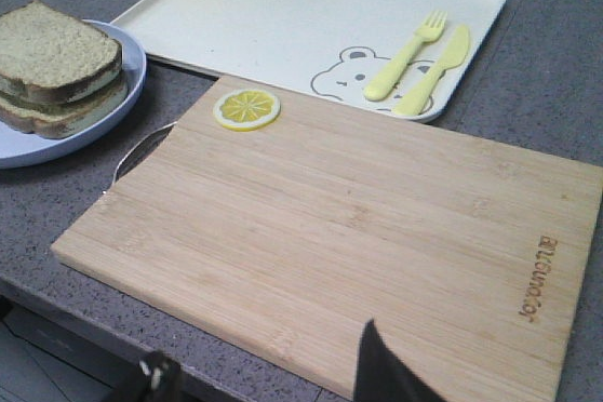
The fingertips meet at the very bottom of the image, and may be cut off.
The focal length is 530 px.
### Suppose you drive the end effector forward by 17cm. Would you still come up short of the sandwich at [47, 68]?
Yes

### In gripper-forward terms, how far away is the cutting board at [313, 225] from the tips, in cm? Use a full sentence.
In the pointing direction, the distance still to close between the jaws and the cutting board at [313, 225] is 25.8cm.

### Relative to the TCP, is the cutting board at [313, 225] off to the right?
Yes

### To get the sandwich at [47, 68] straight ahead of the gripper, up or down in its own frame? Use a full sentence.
In the tool frame, the vertical direction toward the sandwich at [47, 68] is up.

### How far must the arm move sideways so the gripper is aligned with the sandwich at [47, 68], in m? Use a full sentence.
In the left-right direction, the sandwich at [47, 68] is displaced from the claw by 0.186m left.

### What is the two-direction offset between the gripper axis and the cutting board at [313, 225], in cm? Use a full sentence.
To line the gripper up with the cutting board at [313, 225] in its own frame, it should move 3.7cm right and 5.1cm down.

